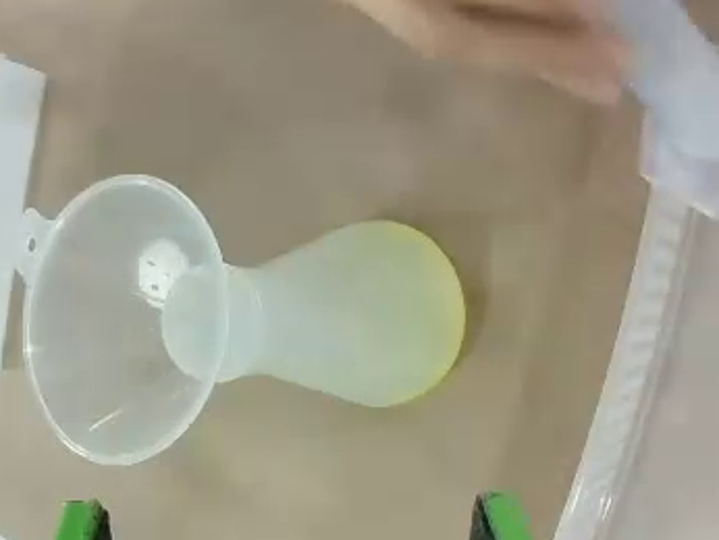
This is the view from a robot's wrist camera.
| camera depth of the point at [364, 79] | 44.6 cm |
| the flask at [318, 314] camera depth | 31.2 cm |
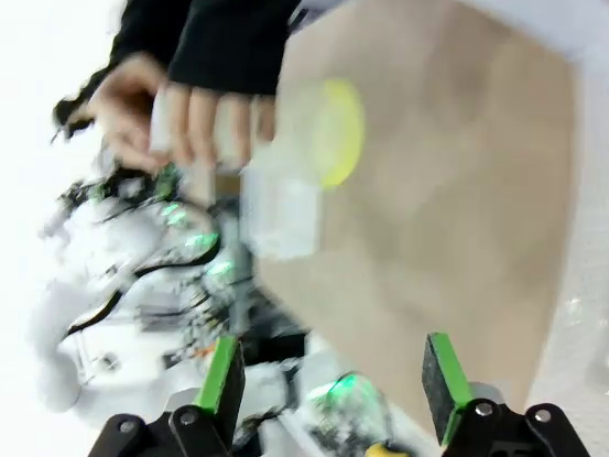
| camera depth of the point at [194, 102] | 29.2 cm |
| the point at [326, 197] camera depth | 66.1 cm |
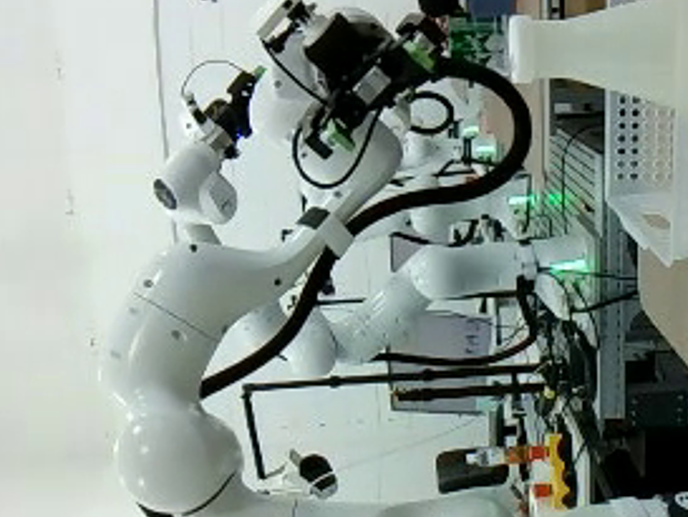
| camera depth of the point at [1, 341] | 451.9 cm |
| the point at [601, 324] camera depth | 188.3 cm |
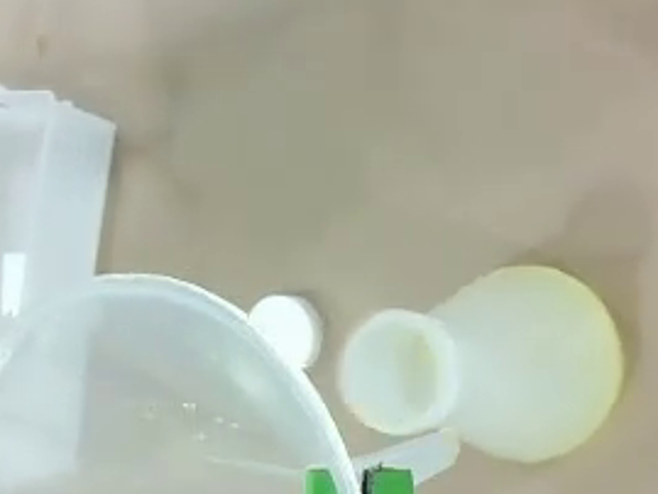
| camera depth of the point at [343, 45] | 55.2 cm |
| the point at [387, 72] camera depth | 53.4 cm |
